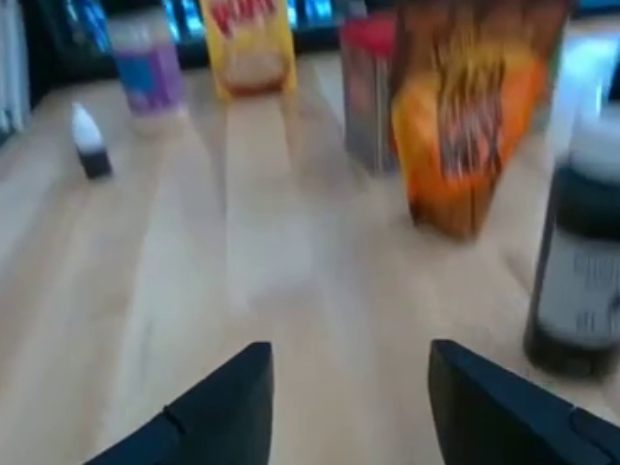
For the Taco Seasoning Mix pouch at (476, 34) to line up with the gripper, a person would need to move it in this view to the left.
Gripper direction (vertical, image) to get away from the Taco Seasoning Mix pouch at (476, 34): down.
